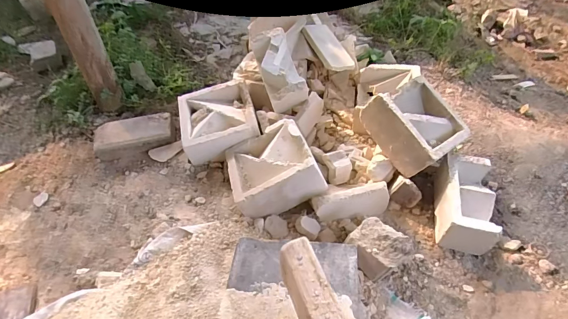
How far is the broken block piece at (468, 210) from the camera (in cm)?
78.4
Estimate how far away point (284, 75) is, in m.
0.908
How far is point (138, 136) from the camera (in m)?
0.972
